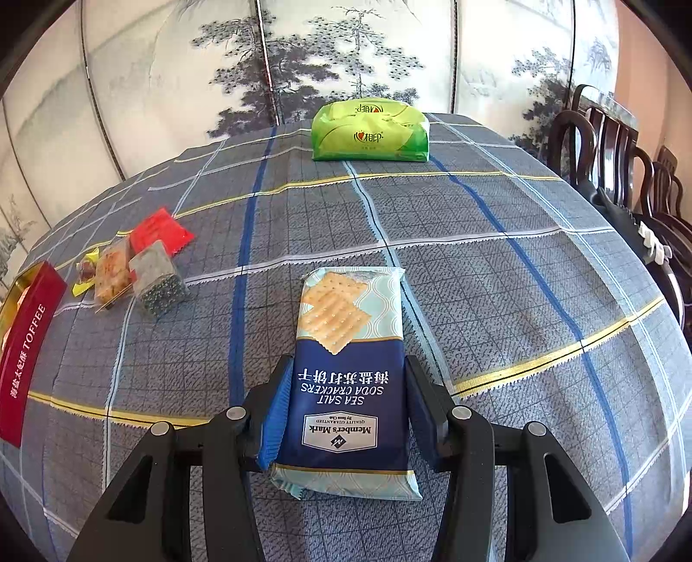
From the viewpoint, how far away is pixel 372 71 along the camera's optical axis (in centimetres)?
48.3

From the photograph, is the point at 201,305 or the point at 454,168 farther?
the point at 454,168

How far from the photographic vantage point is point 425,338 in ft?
0.448

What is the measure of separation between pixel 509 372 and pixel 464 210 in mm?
147

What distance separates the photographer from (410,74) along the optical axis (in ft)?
1.637

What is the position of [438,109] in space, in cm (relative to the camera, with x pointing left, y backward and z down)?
(-26.0, -59.3, -52.5)

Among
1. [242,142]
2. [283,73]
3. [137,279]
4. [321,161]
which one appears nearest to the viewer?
[137,279]

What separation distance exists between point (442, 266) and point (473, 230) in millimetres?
56

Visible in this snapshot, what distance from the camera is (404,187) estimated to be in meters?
0.235

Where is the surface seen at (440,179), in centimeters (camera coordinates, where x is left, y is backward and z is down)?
(-9.6, -24.6, -11.8)

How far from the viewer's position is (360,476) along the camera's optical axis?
0.081 meters

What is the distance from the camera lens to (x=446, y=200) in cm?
21.9

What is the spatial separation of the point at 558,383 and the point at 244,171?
0.371 metres

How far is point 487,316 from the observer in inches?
5.58

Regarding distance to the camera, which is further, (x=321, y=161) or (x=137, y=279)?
(x=321, y=161)

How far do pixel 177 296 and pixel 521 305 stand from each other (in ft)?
0.758

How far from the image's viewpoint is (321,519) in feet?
0.269
